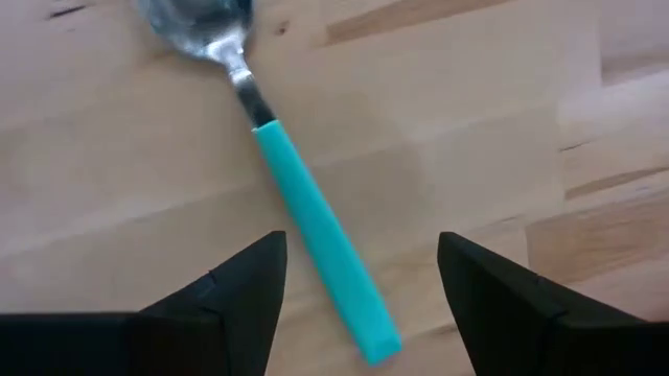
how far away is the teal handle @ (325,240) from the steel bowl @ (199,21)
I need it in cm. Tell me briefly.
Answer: distance from the steel bowl @ (199,21) to the teal handle @ (325,240) is roughly 9.5 centimetres
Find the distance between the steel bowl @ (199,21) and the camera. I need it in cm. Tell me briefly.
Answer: In camera coordinates, the steel bowl @ (199,21) has a depth of 12.1 centimetres.
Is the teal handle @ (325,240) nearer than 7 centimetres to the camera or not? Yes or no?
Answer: No.
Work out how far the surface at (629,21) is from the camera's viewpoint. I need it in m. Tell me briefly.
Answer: In this image, the depth of the surface at (629,21) is roughly 0.146 metres.
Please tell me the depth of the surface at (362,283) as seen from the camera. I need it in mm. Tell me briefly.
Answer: From the lens, the surface at (362,283) is about 144 millimetres away.
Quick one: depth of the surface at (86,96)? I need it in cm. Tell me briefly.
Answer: In camera coordinates, the surface at (86,96) has a depth of 12.6 centimetres.
